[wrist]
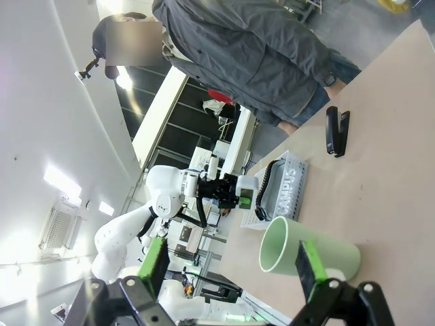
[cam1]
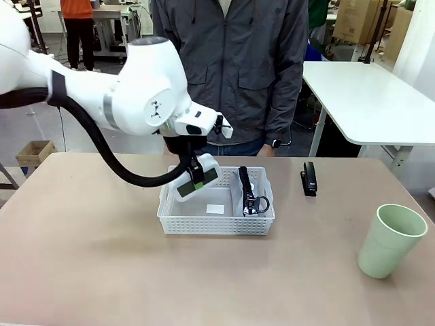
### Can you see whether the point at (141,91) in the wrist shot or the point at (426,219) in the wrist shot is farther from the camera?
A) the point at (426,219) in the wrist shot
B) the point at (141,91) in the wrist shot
B) the point at (141,91) in the wrist shot

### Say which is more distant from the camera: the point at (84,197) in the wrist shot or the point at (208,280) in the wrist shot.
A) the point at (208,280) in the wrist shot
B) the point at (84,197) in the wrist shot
B) the point at (84,197) in the wrist shot

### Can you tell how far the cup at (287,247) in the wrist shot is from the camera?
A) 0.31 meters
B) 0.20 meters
A) 0.31 meters

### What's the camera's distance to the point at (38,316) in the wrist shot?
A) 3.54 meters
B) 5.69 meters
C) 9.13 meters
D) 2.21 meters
D) 2.21 meters

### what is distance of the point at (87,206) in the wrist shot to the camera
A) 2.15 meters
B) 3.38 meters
B) 3.38 meters

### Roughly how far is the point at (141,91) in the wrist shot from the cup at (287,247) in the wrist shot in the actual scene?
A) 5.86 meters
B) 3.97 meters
A) 5.86 meters

